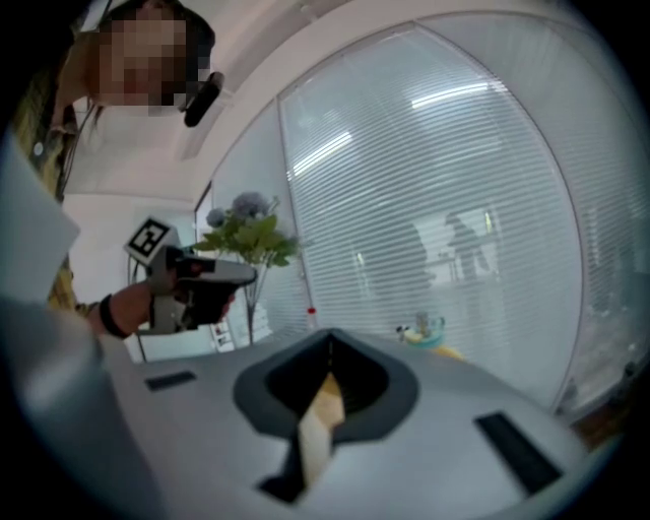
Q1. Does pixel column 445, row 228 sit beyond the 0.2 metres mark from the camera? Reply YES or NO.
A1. YES

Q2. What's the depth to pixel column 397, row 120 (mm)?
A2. 442 millimetres

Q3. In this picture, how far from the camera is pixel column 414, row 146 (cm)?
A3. 42.4 centimetres

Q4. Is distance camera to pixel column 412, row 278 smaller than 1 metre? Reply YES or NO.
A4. YES

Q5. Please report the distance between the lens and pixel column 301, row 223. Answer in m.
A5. 0.706 metres

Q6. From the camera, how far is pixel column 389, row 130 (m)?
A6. 0.465 metres

